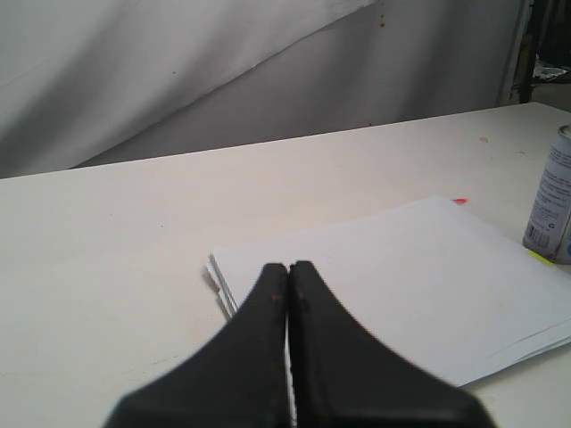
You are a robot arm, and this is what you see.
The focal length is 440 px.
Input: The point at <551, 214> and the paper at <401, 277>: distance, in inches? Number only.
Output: 6.6
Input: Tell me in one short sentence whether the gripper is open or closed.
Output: The gripper looks closed.
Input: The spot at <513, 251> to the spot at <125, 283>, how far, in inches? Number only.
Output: 15.6
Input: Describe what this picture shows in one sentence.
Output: A dark gripper reaches over a pale tabletop where a large flat white sheet lies, with a greyish can partly visible at the right edge and a grey surface behind the table.
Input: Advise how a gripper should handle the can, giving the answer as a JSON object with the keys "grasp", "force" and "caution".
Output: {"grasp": "close the fingers around the sides of the can, near the middle of its height", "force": "gentle but firm", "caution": "keep it upright and avoid denting it, as it may have something inside"}
